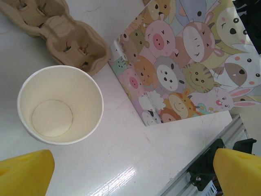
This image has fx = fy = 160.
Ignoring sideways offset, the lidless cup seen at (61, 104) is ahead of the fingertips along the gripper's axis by 16.7 centimetres.
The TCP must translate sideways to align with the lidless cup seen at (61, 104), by 11.9 centimetres to the left.
